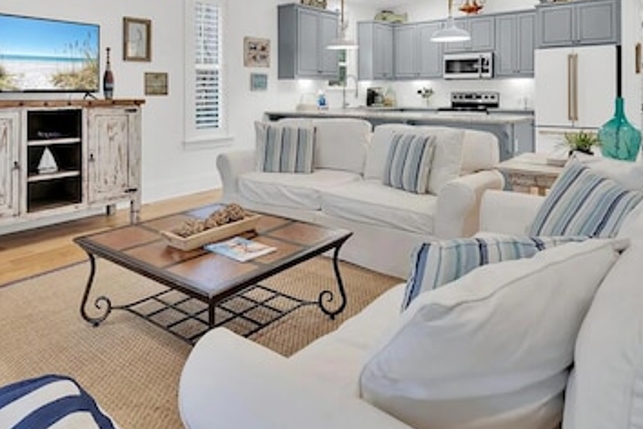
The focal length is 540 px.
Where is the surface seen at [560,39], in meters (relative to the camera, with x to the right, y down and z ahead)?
(2.94, -2.21, 6.96)

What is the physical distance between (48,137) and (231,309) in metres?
2.39

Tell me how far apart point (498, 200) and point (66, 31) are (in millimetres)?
3785

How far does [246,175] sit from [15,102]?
71.2 inches

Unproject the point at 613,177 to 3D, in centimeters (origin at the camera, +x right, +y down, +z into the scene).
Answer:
(106, -15, 213)

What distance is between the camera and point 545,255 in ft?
3.66

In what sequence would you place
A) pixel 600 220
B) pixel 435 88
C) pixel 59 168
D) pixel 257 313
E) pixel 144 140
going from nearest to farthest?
1. pixel 600 220
2. pixel 257 313
3. pixel 59 168
4. pixel 144 140
5. pixel 435 88

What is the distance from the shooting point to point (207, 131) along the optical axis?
6.14m

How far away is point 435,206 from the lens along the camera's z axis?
332 cm

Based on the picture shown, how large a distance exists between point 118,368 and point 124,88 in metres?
3.49

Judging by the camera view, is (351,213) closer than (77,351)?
No

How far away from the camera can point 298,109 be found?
7270 millimetres

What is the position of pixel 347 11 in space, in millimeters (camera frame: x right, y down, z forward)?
(384, -3095, 8069)

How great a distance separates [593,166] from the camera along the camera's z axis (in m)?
2.29

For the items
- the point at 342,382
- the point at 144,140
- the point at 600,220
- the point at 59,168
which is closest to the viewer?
the point at 342,382

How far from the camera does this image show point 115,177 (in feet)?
14.9

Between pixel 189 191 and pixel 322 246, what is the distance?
12.0 feet

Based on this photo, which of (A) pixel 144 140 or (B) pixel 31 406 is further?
(A) pixel 144 140

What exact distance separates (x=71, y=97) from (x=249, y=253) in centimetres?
307

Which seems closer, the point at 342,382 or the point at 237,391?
the point at 237,391

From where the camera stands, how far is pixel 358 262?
3.67m

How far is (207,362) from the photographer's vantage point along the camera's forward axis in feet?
3.60

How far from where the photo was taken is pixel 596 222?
75.4 inches
